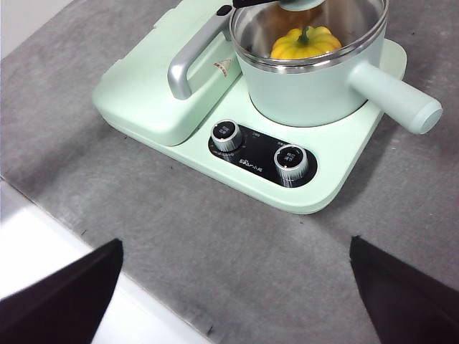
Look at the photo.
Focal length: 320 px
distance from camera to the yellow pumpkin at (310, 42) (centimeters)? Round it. 36 cm.
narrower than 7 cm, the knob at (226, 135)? Yep.
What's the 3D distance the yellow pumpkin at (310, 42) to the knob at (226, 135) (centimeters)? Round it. 14 cm.
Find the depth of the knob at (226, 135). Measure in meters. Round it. 0.36 m.
